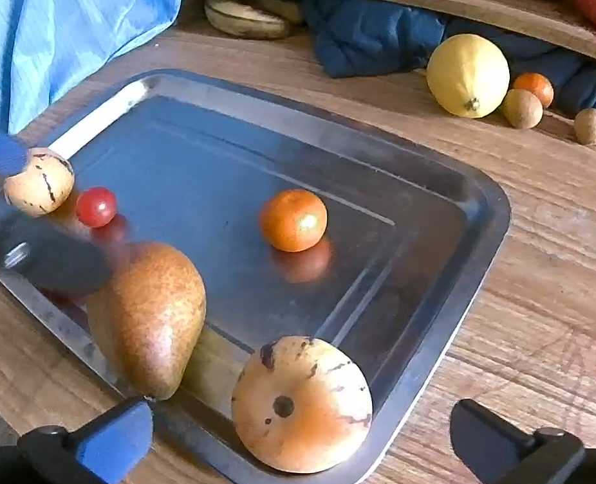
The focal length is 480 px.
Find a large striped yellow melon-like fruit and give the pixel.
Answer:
[302,405]

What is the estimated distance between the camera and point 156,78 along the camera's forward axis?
1.176 feet

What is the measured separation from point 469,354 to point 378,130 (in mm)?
147

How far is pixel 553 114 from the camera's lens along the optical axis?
1.023ft

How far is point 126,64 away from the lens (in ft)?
1.363

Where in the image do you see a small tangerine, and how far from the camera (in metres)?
(535,89), 0.296 metres

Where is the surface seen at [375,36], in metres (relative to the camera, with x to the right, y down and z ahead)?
(0.059, -0.160, 0.344)

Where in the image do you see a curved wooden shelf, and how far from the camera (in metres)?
(521, 7), 0.290 metres

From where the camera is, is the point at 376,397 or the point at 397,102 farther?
the point at 397,102

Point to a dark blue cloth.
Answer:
(372,33)

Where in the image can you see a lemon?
(467,76)

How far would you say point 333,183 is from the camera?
27.8 centimetres

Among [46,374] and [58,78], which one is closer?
[46,374]

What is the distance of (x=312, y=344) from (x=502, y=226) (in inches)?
5.01

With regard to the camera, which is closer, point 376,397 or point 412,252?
point 376,397

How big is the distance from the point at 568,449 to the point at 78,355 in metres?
0.199

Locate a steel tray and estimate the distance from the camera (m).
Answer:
[456, 309], 0.202 m

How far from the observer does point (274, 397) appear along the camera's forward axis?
0.155m

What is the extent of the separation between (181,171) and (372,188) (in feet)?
0.395

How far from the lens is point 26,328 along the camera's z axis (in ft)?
0.762

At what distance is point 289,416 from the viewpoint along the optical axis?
0.150m

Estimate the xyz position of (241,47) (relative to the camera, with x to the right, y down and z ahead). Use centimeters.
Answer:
(-5.0, -17.7, 40.8)

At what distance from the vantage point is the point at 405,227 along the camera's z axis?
0.252 metres
